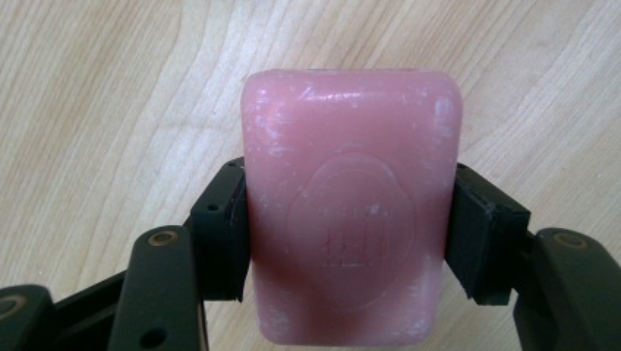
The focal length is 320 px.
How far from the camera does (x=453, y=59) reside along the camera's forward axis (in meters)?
0.133

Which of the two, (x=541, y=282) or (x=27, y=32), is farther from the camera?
(x=27, y=32)

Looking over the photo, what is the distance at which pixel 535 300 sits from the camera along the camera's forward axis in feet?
0.207

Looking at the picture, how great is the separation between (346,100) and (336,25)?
0.264ft

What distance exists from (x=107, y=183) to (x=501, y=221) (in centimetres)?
15.8

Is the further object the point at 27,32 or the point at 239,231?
the point at 27,32

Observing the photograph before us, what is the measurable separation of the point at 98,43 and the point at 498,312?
0.746 ft

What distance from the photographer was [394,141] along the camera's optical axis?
6.7 centimetres

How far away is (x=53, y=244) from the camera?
6.11 inches

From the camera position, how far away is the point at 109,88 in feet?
0.449

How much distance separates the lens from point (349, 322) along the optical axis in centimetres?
8.1

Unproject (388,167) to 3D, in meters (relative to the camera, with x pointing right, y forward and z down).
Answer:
(0.017, 0.068, -0.002)

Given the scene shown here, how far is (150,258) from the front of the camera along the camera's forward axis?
0.201ft

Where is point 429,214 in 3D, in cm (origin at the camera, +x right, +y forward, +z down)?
(2.7, 7.2, 0.9)

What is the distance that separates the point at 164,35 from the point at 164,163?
0.055 meters

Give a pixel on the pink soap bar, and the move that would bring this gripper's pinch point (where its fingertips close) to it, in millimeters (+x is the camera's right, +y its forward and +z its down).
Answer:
(352, 212), offset (0, -43, 1)

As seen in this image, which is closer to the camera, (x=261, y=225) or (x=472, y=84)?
(x=261, y=225)

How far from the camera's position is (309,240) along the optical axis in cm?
7.3
